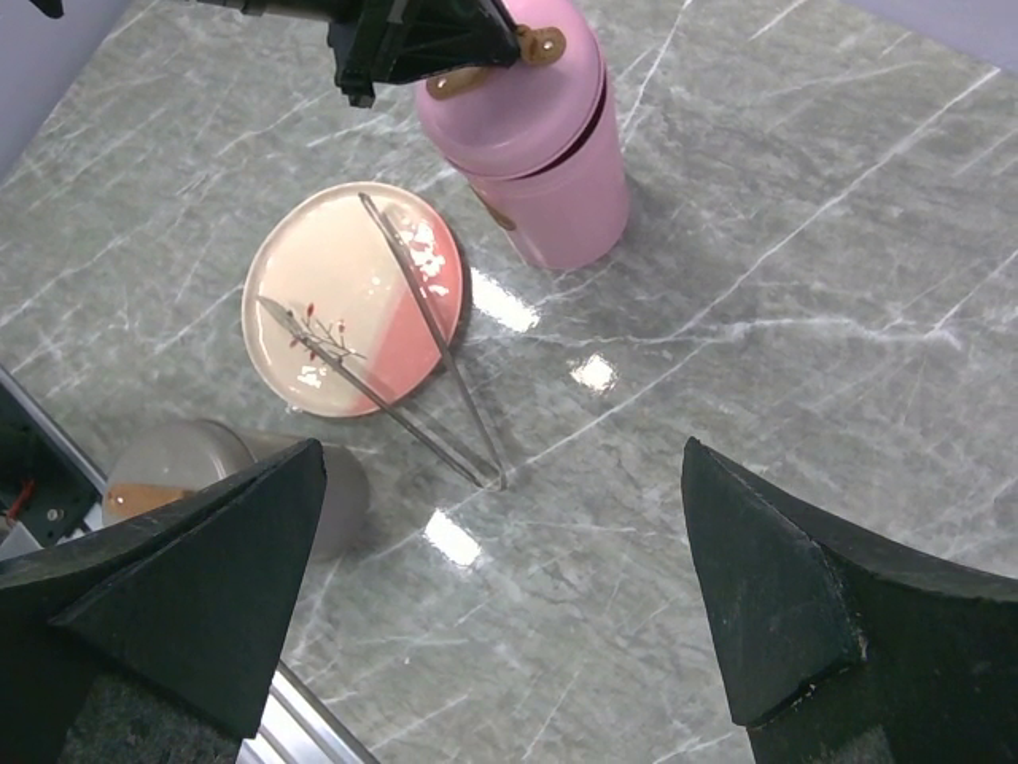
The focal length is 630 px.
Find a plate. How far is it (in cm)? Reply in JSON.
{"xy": [326, 263], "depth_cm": 55.8}
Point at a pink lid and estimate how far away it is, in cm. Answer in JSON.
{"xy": [506, 128], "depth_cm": 33.5}
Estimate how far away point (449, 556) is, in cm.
49.6
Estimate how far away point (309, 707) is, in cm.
50.2
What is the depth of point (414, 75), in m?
0.30
